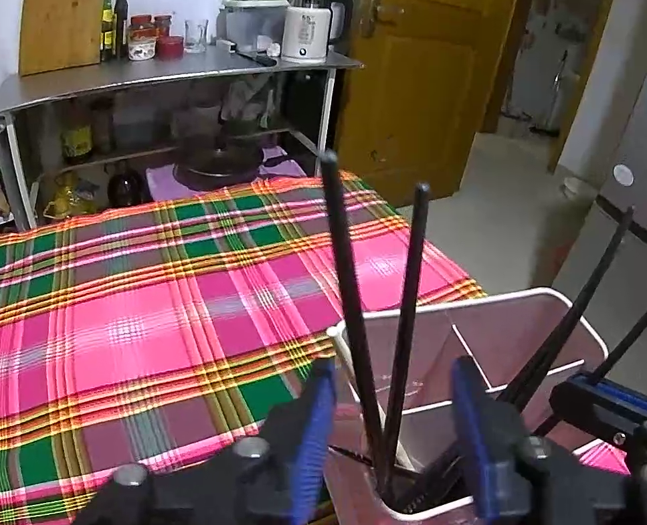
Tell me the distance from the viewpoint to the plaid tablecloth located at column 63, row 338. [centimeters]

32.1

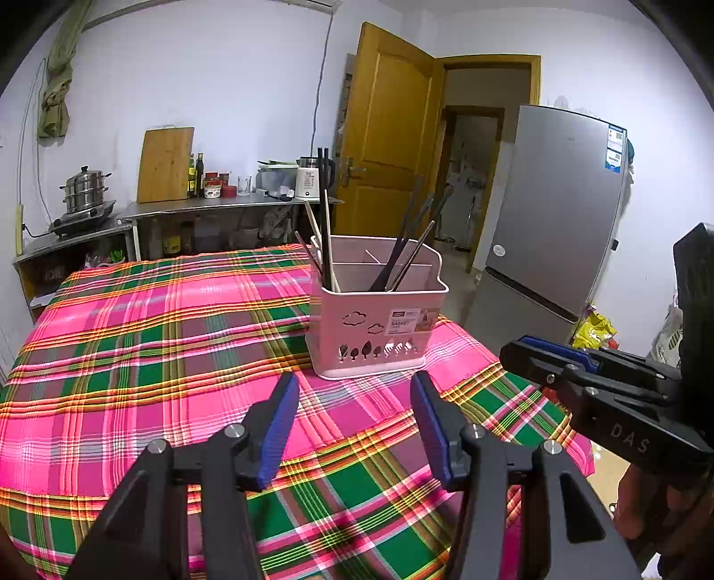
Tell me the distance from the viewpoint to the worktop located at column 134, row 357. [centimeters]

26.3

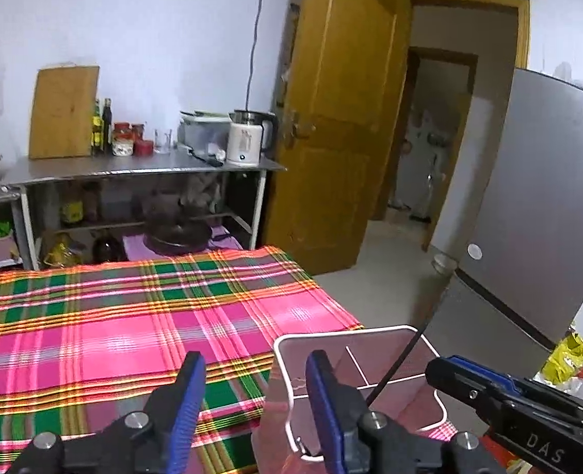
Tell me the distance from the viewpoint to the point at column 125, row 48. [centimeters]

116.1

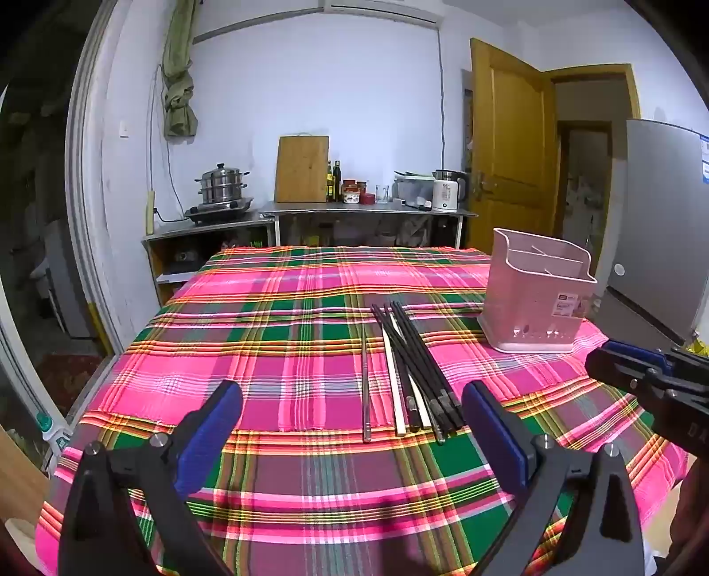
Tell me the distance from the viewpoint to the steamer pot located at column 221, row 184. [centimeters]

121.3

